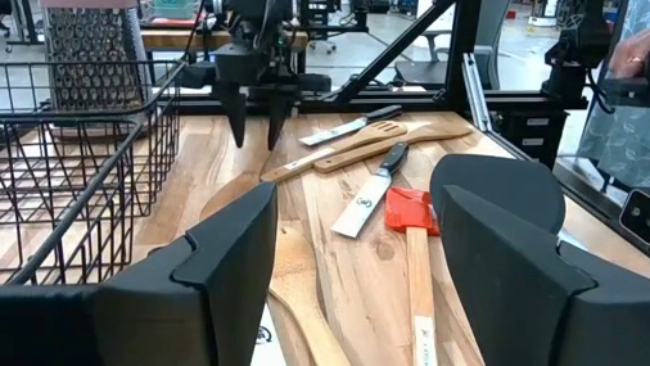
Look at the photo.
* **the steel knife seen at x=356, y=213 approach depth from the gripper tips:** 11.6 inches
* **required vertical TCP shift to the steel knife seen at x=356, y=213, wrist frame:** down 6.7 inches
